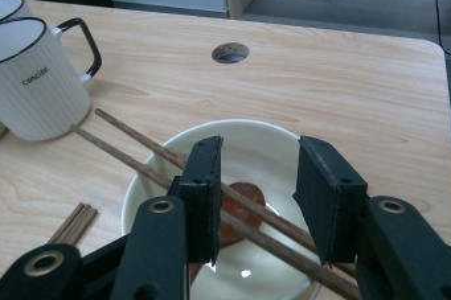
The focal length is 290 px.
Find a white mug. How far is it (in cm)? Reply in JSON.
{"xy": [17, 75], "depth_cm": 24.4}
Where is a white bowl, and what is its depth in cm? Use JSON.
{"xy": [251, 275], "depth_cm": 19.7}
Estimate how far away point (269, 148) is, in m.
0.20
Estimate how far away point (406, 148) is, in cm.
25.3
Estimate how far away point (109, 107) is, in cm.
32.9
